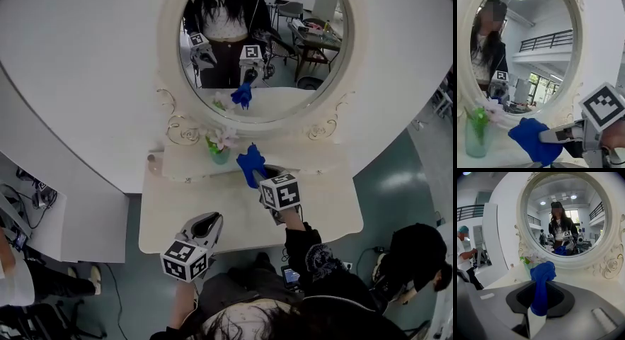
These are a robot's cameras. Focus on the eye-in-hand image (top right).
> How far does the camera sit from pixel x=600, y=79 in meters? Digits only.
0.763
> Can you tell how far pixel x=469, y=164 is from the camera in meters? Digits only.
0.232
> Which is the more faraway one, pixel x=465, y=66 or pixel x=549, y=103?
pixel x=549, y=103
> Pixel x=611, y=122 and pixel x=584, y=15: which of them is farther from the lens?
pixel x=584, y=15
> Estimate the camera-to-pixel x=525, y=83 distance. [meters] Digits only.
0.478
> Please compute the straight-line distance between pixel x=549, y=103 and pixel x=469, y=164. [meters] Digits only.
0.385
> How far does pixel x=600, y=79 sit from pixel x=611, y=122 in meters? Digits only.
0.662
